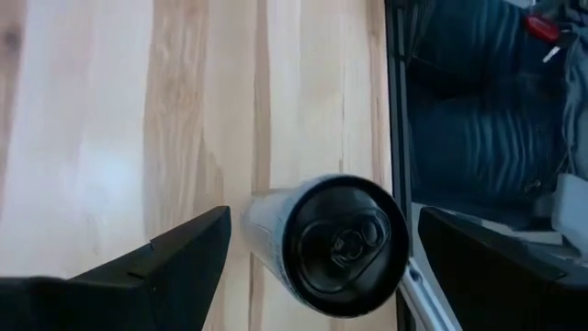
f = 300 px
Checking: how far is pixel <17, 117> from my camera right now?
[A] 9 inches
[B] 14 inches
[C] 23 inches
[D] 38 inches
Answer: A
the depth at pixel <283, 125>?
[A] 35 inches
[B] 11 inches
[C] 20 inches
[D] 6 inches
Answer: B
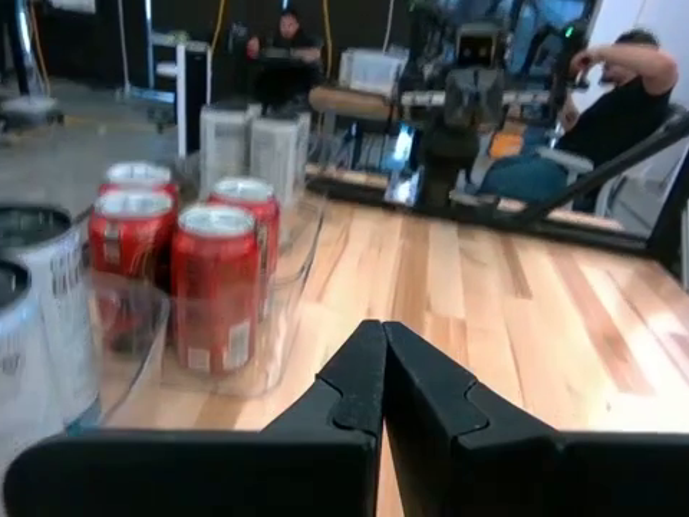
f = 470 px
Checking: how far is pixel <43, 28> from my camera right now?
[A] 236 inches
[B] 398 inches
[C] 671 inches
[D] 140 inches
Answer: D
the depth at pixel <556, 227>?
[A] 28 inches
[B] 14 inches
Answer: A
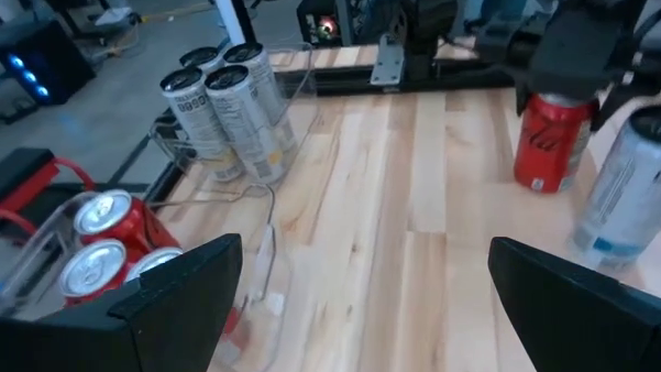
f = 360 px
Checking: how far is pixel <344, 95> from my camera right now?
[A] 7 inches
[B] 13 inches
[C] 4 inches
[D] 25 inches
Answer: D
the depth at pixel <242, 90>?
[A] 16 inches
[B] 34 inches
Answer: A
